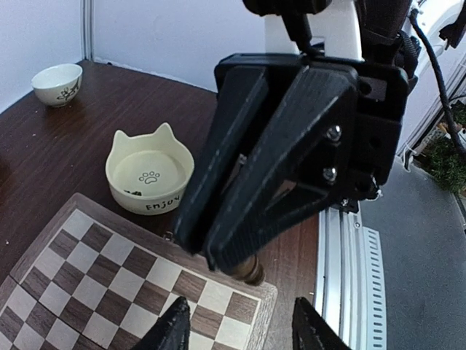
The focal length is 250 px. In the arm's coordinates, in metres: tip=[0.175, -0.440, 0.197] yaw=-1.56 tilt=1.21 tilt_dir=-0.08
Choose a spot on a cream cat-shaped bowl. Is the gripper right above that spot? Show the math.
Cream cat-shaped bowl: at (149, 168)
Where the gripper would land: (202, 347)
Gap right in the image ~ -0.105 m
Gap up in the image ~ 0.235 m
Image right, in the arm's axes = (cos(yaw), sin(yaw)) = (cos(-1.56), sin(-1.56)) = (0.011, -1.000)
Image up, in the arm's axes = (-sin(yaw), cos(yaw)) = (1.000, 0.011)
Move = gap right * image right + gap up * image up = -0.105 * (0.011, -1.000) + 0.235 * (1.000, 0.011) = (0.234, 0.108) m
Goal = tip + move = (0.175, -0.440) + (0.234, 0.108) = (0.409, -0.332) m
Distance to move = sqrt(0.234**2 + 0.108**2) = 0.258 m
Lined up (within 0.02 m)? 0.258 >= 0.02, so no
